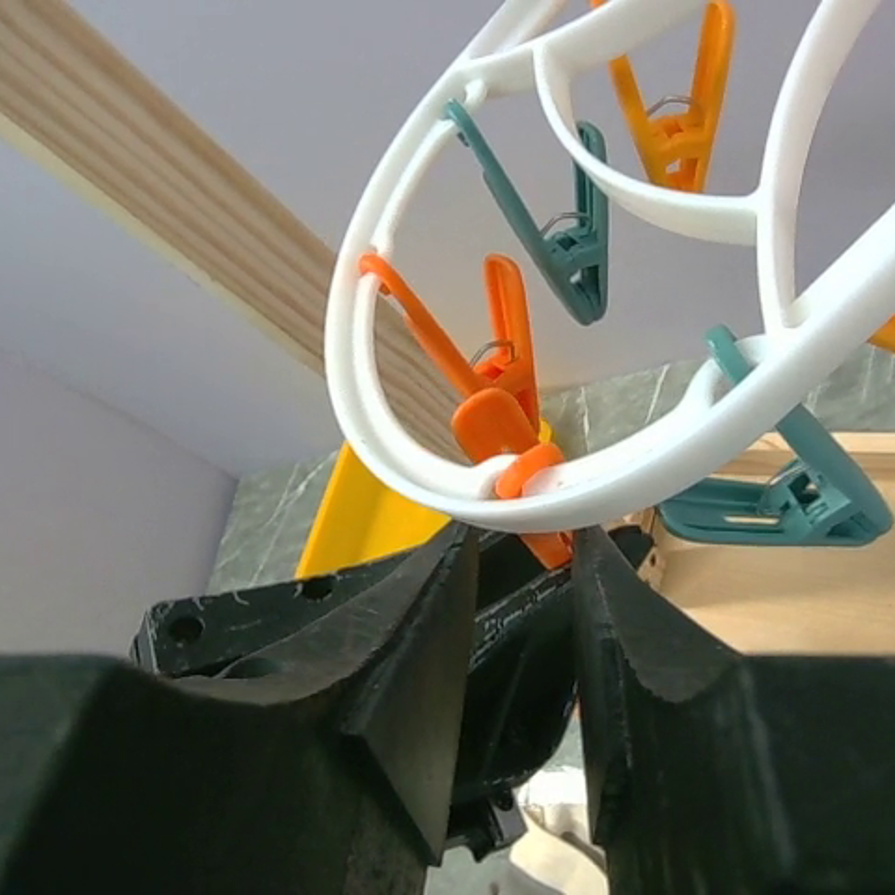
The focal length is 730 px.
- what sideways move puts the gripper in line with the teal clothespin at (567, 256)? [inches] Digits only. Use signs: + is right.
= +0.4
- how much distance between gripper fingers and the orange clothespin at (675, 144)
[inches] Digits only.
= 4.0
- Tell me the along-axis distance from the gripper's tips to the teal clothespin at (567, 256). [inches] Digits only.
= 2.8
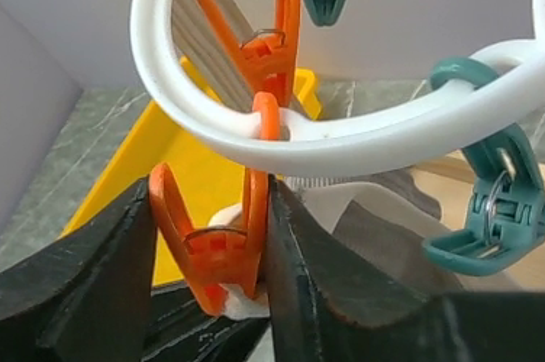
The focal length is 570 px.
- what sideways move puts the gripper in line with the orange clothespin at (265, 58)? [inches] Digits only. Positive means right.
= +0.6
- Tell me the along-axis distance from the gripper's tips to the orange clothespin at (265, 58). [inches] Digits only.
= 1.4
